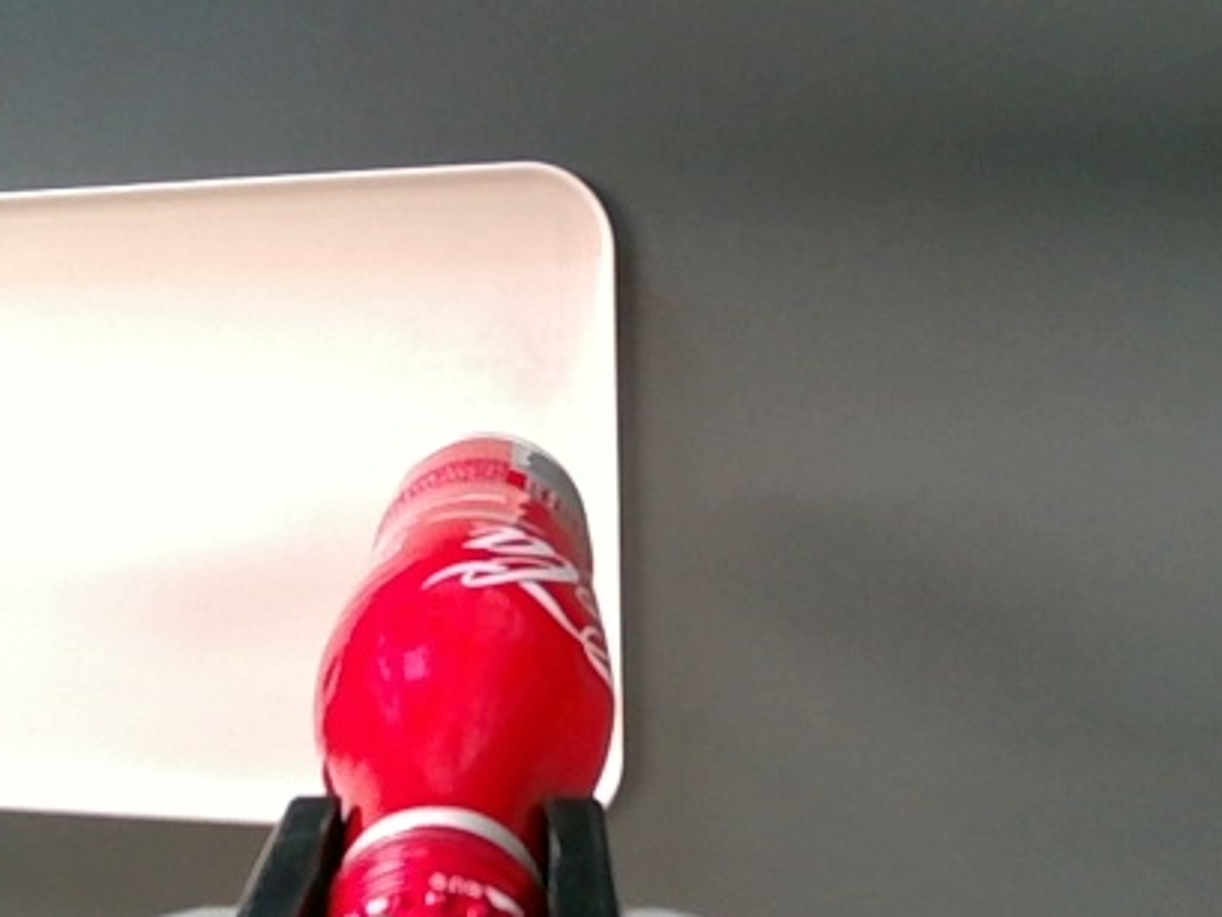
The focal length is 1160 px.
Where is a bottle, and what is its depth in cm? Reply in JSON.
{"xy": [465, 702], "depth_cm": 15.1}
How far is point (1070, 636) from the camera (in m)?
0.425
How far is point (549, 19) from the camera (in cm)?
43.7
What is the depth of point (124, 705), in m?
0.491
